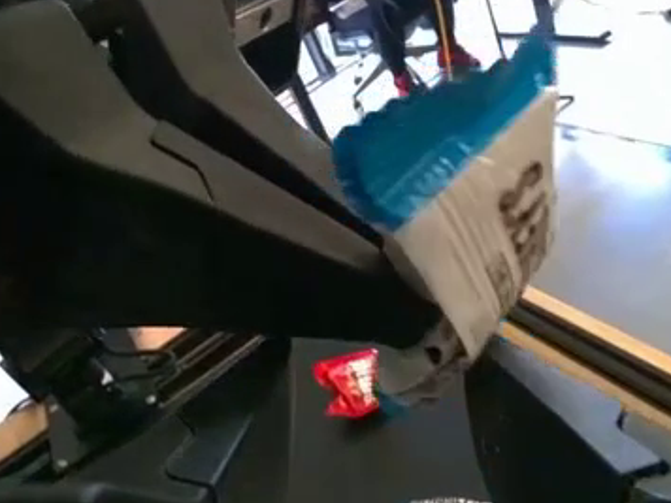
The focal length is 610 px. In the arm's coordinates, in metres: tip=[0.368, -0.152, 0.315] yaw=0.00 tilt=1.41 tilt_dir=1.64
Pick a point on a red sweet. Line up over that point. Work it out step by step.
Red sweet: pixel (351, 383)
Where the gripper would land: (389, 357)
Error right in the image ≈ -0.117 m
Error up in the image ≈ 0.326 m, ignoring height (the point only appears below the landing spot because of the viewpoint)
Image right, in the arm's axes = (cos(yaw), sin(yaw)) = (cos(0.00), sin(0.00)) = (1.000, 0.000)
Image up, in the arm's axes = (-sin(yaw), cos(yaw)) = (0.000, 1.000)
Move = error right · image right + error up · image up = -0.117 · (1.000, 0.000) + 0.326 · (0.000, 1.000) = (-0.117, 0.326) m
Target = tip + move = (0.368, -0.152) + (-0.117, 0.326) = (0.251, 0.174) m
Distance to move = √((-0.117)² + 0.326²) = 0.346 m
Lined up before moving (within 0.02 m)? 0.346 ≥ 0.02, so no
